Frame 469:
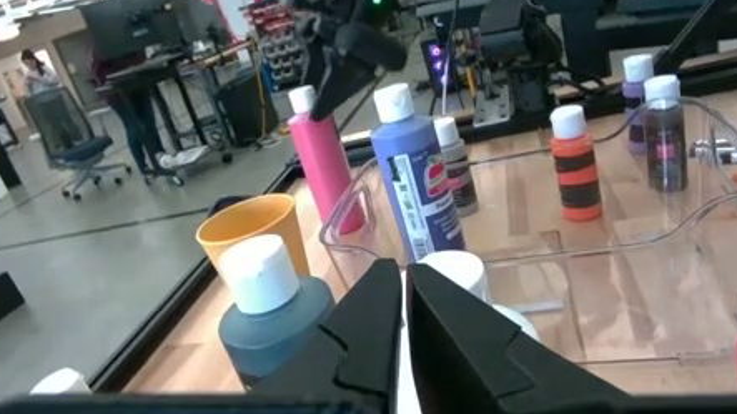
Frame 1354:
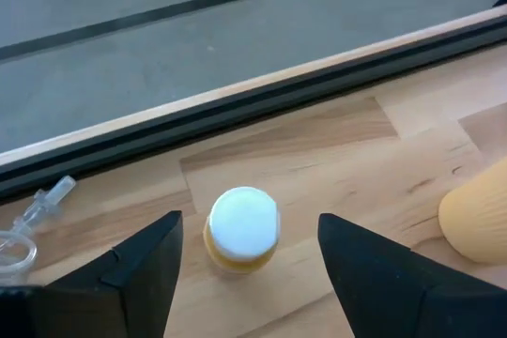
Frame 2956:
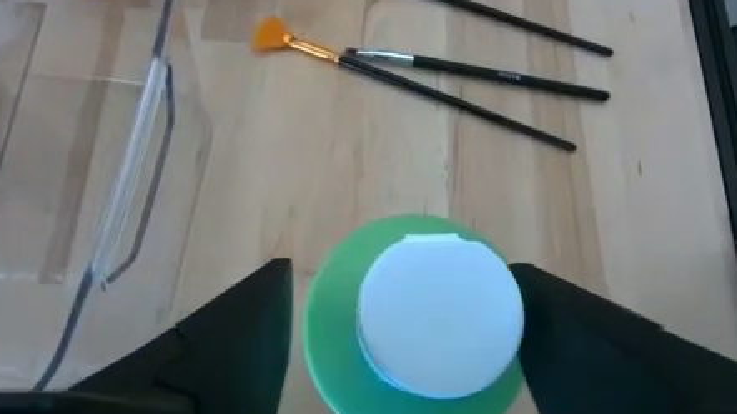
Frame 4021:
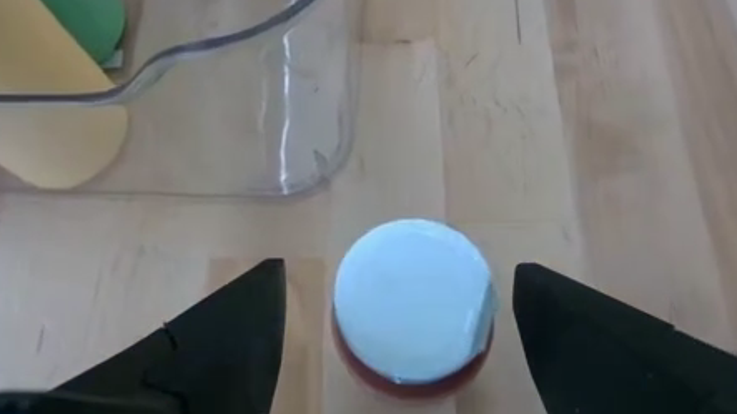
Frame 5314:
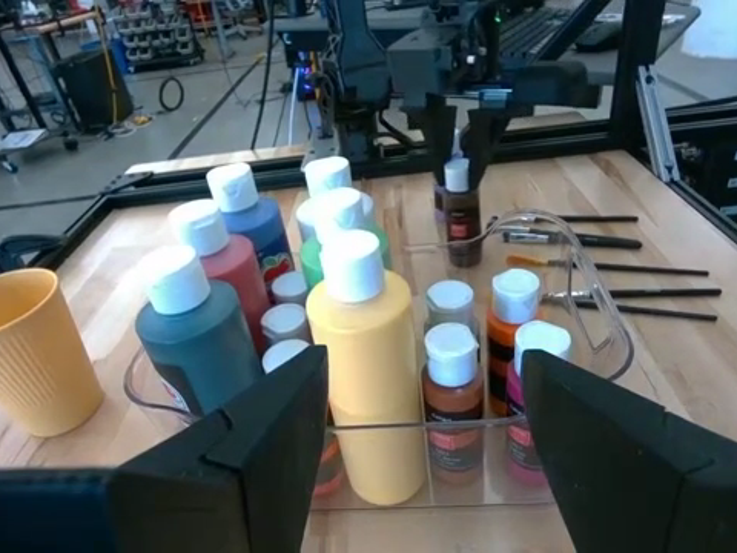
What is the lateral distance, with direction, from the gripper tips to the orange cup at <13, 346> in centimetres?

left 24.3 centimetres

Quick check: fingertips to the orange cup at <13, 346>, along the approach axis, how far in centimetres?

18.1 centimetres

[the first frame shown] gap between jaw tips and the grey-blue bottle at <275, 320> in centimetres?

12.7 centimetres

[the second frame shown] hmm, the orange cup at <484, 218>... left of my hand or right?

right

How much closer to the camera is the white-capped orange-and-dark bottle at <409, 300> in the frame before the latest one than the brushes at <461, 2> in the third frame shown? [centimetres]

21.0 centimetres

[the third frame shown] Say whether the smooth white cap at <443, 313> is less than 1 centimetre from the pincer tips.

no

